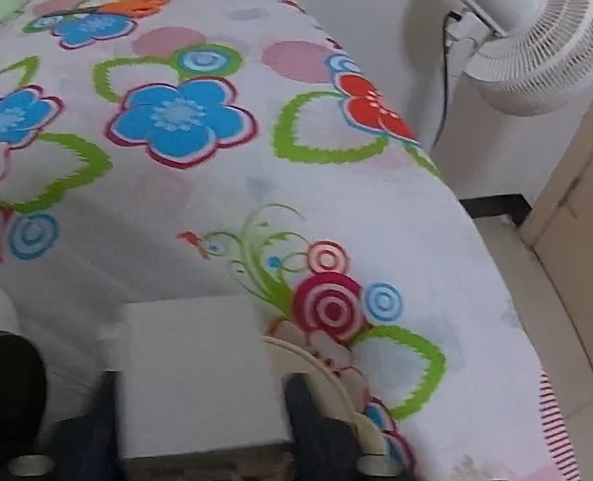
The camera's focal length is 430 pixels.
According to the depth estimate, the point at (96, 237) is 16.4 cm from the camera.
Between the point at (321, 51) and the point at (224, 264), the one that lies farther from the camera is the point at (321, 51).
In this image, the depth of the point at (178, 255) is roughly 16.3 cm.
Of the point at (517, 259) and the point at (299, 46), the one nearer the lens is the point at (299, 46).
